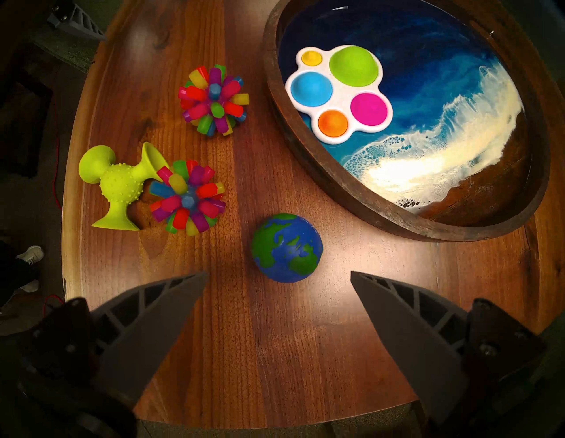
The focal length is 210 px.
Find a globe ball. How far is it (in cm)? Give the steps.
Pixel: (287, 246)
Edge pixels: (261, 223), (311, 273)
Span in the image = √((311 - 261)² + (273 - 223)²) = 71 px
Real span ≈ 6.2 cm
Distance = focal length · real span / span in the image = 210 · 6.2 / 71 = 18.3 cm
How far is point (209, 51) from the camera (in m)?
0.27
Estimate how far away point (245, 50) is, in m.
0.27
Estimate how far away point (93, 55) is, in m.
0.28
